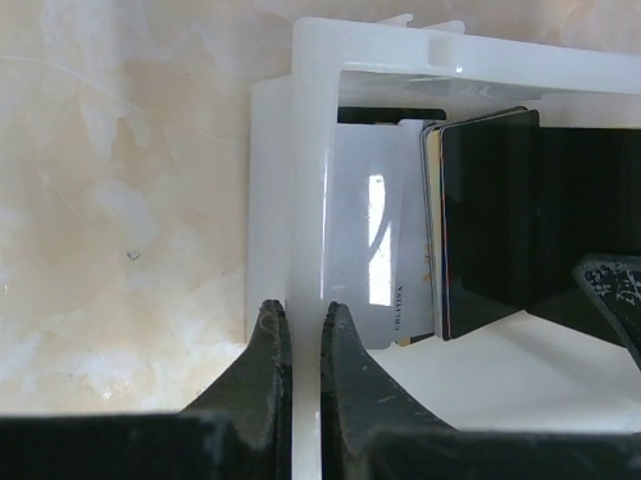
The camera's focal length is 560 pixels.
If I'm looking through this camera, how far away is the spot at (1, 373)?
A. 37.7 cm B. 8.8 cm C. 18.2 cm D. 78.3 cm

C. 18.2 cm

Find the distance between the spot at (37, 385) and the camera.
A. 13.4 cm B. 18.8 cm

B. 18.8 cm

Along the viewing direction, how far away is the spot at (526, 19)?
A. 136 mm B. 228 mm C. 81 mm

B. 228 mm

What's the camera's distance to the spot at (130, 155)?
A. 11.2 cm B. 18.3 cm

B. 18.3 cm

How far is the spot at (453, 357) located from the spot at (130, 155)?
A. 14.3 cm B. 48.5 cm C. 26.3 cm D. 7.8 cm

A. 14.3 cm

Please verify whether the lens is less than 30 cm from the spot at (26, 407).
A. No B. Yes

B. Yes

